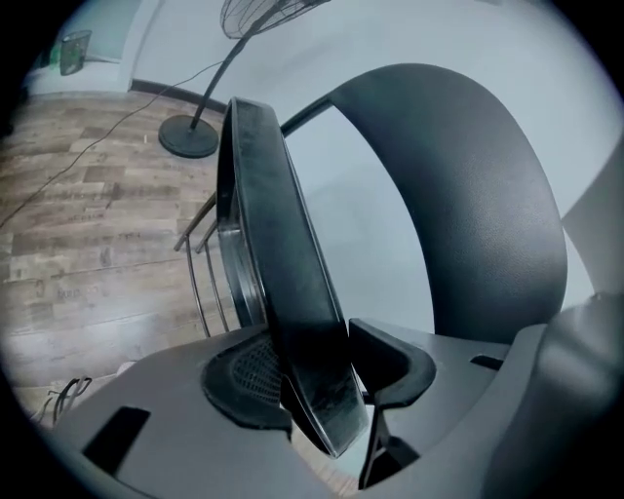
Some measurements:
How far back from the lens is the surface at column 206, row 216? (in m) 0.668 meters
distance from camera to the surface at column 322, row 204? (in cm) 45.0 centimeters
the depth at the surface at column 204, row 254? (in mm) 618 millimeters
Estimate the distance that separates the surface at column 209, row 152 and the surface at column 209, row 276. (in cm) 76.5 centimeters
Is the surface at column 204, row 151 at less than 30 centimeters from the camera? no
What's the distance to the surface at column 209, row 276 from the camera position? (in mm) 610 millimeters
